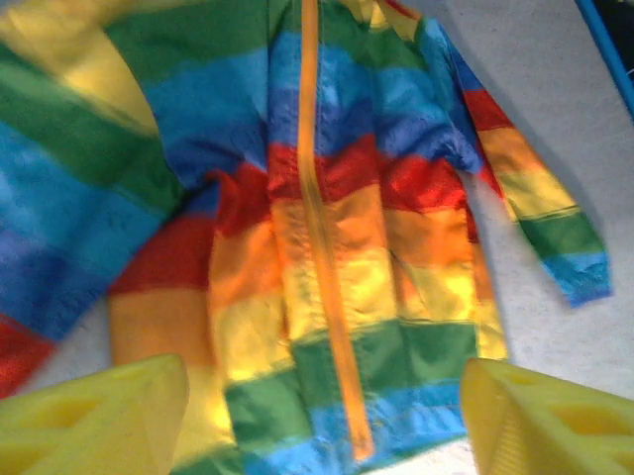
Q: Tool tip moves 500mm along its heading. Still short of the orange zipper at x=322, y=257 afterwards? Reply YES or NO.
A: NO
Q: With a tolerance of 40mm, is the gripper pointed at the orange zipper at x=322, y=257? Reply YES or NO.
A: NO
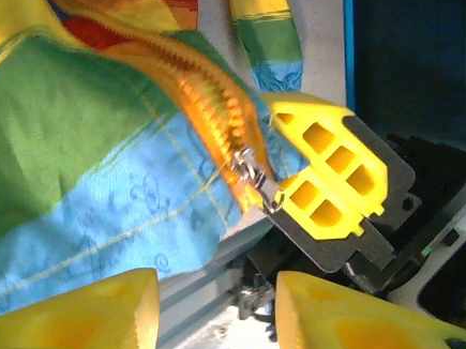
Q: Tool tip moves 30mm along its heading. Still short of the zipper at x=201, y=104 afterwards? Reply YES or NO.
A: YES
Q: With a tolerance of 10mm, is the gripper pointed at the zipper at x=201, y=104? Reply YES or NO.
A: NO
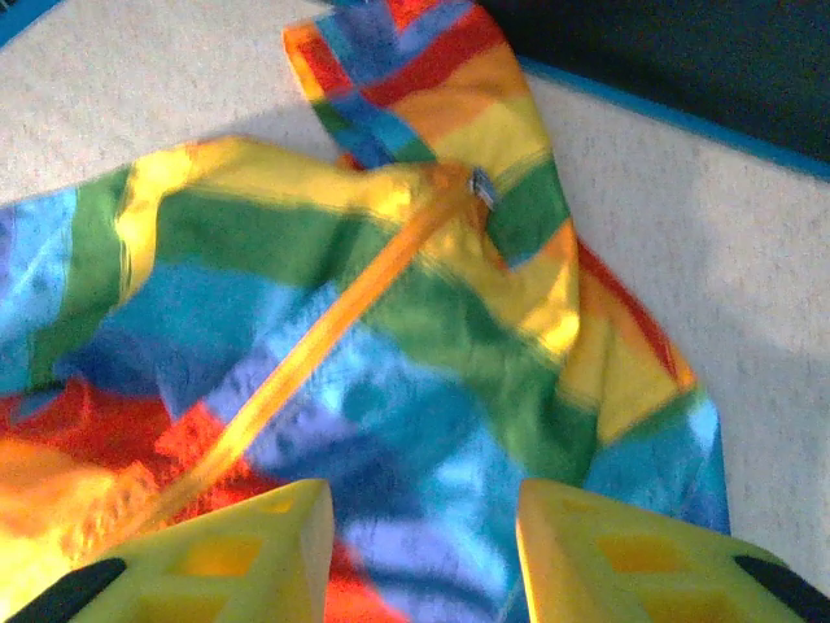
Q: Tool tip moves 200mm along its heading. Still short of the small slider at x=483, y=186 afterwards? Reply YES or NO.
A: YES
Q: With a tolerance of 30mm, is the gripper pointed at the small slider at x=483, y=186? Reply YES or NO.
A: NO
